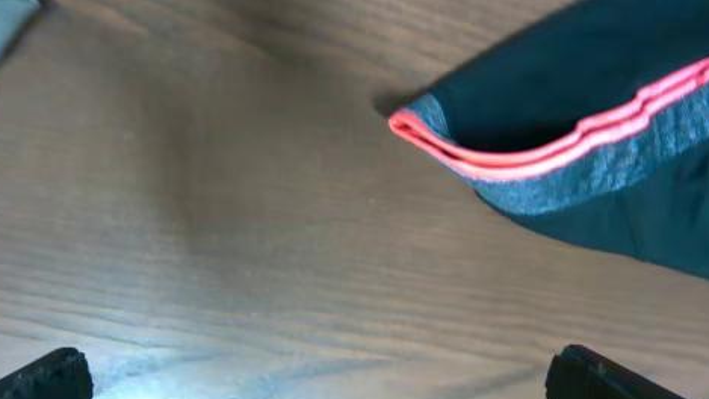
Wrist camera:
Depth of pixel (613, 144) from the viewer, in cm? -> 34.1 cm
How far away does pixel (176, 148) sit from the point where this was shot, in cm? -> 28.2 cm
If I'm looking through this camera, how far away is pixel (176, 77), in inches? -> 11.3 in
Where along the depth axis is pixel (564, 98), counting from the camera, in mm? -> 363 mm
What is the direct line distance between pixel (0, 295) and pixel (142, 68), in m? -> 0.147 m
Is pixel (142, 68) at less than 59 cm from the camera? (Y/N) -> Y
